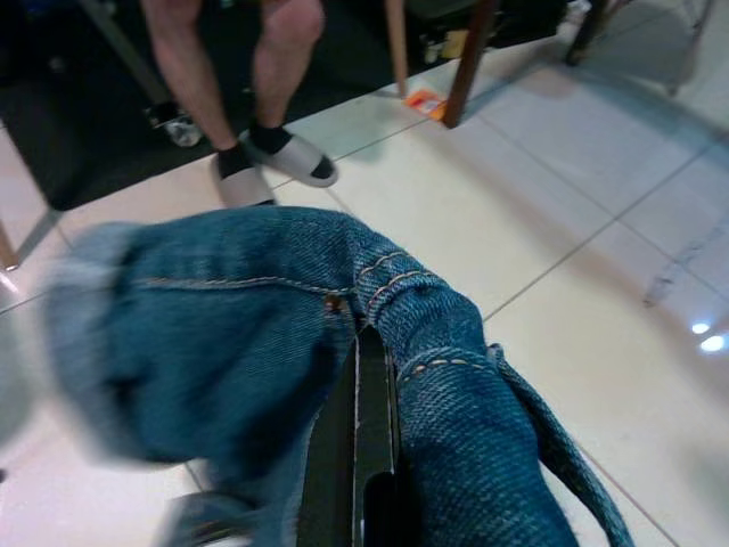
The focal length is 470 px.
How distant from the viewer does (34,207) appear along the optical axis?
999 millimetres

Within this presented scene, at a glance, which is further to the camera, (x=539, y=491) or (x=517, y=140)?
(x=517, y=140)

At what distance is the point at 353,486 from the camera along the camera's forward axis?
2.66 inches

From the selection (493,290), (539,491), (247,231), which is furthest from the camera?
(493,290)

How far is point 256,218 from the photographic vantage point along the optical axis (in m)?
0.150

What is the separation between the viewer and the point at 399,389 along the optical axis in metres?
0.084

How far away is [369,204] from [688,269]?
75.8 centimetres

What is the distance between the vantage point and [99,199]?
1.026 metres

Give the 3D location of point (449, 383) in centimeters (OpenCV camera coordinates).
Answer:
(1.4, 1.9, 8.1)

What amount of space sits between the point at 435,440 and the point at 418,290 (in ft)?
0.122

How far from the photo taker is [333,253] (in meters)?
0.127

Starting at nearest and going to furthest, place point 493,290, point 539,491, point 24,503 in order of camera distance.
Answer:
point 539,491
point 24,503
point 493,290

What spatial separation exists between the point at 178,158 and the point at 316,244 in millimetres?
1101

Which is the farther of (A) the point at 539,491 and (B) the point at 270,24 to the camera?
(B) the point at 270,24

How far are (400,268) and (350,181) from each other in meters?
1.051

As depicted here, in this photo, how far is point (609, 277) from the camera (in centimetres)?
105.4

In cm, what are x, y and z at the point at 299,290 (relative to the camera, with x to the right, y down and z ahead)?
(-2.2, 0.5, 14.4)

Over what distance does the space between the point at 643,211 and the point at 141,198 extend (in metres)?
1.207

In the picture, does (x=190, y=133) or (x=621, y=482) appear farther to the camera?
(x=190, y=133)

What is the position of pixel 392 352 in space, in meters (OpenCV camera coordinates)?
(0.004, 0.015, 0.091)

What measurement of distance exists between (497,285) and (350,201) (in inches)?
15.22

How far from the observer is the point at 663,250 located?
1114 millimetres

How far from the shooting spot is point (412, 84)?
4.540ft
